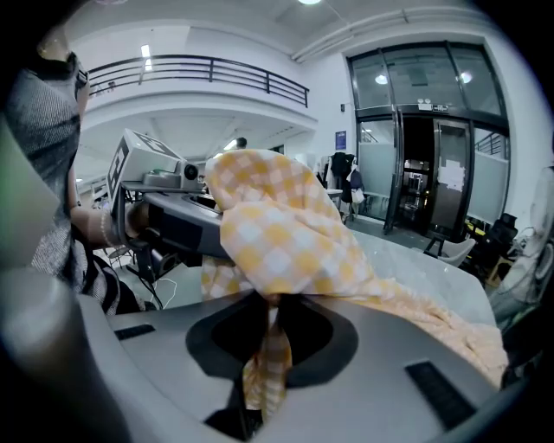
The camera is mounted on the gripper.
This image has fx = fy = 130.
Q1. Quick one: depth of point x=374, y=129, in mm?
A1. It's 2127 millimeters away.

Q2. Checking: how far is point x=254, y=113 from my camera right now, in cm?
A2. 212 centimeters from the camera.

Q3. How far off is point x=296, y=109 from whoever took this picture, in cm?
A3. 248 centimeters or so.

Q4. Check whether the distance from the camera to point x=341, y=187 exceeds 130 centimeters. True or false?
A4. true

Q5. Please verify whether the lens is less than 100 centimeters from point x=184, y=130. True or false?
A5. false

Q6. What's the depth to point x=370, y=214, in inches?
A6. It's about 113 inches away.

